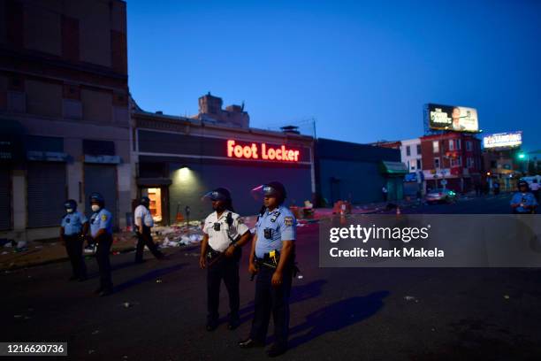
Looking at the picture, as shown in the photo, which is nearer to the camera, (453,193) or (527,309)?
(527,309)

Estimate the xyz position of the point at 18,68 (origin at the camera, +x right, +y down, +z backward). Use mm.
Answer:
(-11032, -4888, -15109)

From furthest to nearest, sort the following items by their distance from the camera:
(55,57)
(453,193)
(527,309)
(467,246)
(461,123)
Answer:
(461,123) → (453,193) → (55,57) → (467,246) → (527,309)

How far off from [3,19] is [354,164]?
93.6 feet

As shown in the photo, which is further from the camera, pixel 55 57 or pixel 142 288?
pixel 55 57

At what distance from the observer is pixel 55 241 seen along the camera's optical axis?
15477 millimetres

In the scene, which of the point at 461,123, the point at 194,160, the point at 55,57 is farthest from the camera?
the point at 461,123

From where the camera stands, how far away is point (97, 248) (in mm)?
6625

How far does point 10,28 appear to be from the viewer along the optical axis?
49.6 feet

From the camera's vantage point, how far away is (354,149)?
1374 inches

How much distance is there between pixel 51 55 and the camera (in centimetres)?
1606

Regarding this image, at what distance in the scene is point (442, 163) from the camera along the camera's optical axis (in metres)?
59.8

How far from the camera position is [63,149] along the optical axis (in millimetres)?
16094

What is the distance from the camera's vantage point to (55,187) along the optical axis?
624 inches

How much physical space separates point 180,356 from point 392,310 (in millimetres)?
3160

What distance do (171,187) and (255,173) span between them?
22.0 feet

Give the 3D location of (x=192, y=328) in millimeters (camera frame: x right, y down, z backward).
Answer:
(-1085, 2053, -4793)

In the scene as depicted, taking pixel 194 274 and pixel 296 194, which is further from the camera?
pixel 296 194

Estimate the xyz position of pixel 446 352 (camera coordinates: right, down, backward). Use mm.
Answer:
(1983, 1933, -3887)

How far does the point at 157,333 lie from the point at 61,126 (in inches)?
582

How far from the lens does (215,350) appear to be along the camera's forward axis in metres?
4.08

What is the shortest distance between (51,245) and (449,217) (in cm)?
1863

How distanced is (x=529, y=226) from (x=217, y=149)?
690 inches
